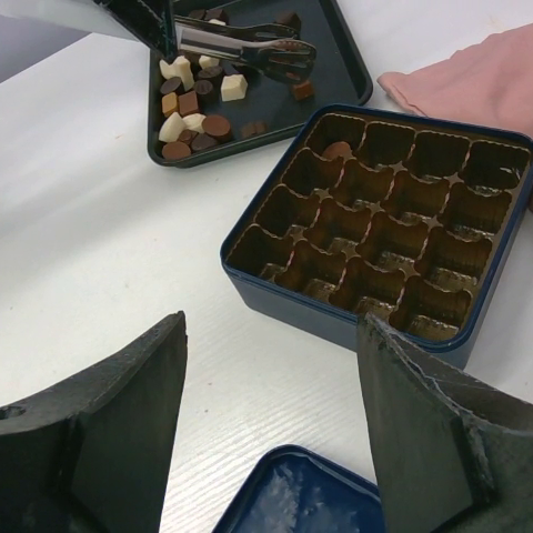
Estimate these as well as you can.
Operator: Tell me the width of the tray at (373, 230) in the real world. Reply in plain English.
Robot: About 187 mm, judging by the image.
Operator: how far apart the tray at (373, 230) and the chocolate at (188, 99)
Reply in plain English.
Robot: approx 304 mm
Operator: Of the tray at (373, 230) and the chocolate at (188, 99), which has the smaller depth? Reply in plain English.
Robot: Pretty sure it's the tray.
